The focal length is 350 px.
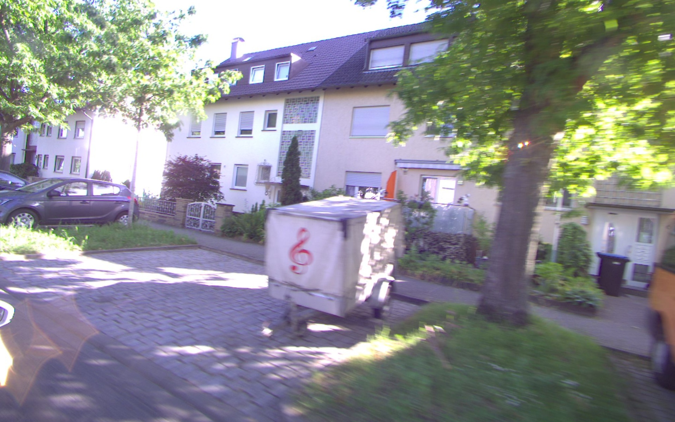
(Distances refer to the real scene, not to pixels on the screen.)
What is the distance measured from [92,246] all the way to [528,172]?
8355 millimetres

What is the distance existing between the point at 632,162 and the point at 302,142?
13668 mm

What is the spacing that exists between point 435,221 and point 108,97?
32.7 feet

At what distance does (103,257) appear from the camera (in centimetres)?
704

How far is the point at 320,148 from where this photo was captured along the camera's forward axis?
52.9ft

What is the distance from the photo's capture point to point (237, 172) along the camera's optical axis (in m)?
19.1

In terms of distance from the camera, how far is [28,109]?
1392cm

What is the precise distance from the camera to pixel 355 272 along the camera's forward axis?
4.24 metres

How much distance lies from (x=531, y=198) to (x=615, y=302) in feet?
20.8

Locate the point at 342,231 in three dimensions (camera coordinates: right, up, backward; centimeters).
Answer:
(5, -12, -396)

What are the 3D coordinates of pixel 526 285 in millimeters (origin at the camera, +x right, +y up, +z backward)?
(2394, -794, -4442)

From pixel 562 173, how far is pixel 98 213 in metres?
11.8

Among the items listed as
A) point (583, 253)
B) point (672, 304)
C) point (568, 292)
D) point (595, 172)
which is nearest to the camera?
point (672, 304)

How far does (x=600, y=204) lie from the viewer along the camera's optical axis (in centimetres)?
1072

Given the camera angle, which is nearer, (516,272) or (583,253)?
(516,272)

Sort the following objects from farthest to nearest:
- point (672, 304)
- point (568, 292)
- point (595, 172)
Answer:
1. point (568, 292)
2. point (595, 172)
3. point (672, 304)

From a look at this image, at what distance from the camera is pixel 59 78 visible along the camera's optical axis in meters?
8.12

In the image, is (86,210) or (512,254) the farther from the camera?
(86,210)

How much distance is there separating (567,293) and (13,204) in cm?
1293

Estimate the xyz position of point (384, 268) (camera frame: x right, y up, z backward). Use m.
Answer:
(0.68, -0.69, -5.21)

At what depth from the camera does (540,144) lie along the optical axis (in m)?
4.37

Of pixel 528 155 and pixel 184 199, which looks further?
pixel 184 199

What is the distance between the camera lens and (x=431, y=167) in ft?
43.6
